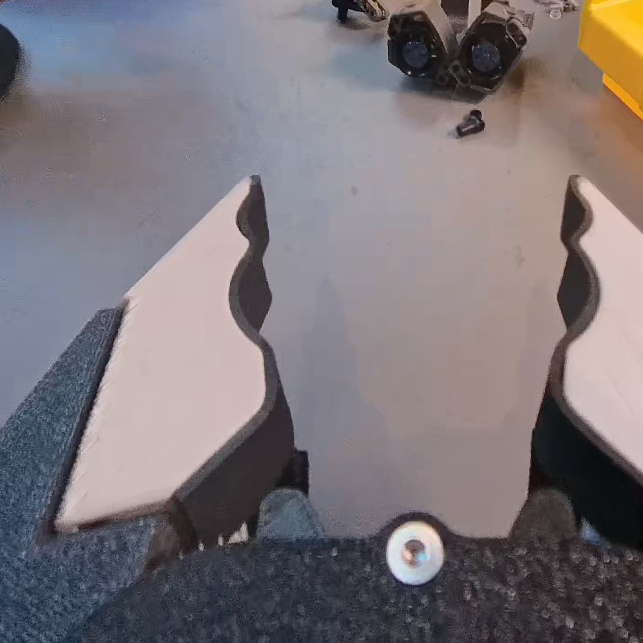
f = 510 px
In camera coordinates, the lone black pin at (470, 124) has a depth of 265 millimeters.
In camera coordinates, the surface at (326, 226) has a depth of 260 millimeters.
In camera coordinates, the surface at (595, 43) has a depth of 231 millimeters.
